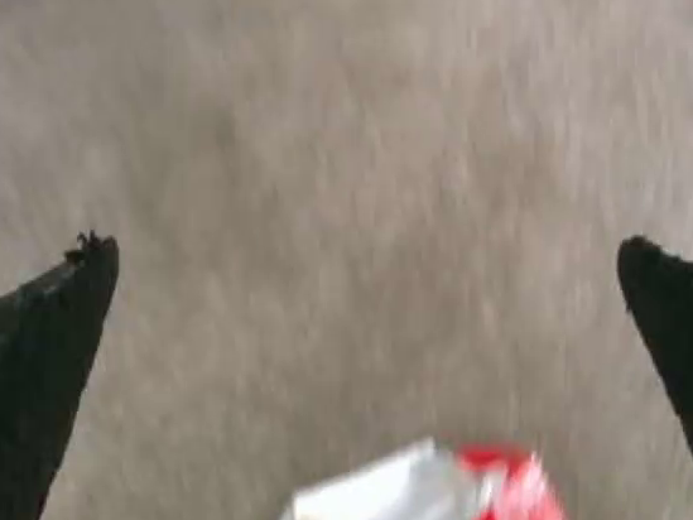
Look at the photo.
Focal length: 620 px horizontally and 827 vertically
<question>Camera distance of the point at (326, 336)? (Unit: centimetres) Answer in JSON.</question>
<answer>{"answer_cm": 30.6}</answer>
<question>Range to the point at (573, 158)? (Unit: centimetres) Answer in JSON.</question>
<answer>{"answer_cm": 34.7}</answer>
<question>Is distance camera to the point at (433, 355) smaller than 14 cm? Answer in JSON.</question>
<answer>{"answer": false}</answer>
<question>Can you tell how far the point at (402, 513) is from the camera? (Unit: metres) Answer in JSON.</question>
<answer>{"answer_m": 0.267}</answer>
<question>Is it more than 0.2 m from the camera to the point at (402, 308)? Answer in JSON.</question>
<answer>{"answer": true}</answer>
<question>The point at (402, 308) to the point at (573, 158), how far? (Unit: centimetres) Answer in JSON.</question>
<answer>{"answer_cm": 12.1}</answer>
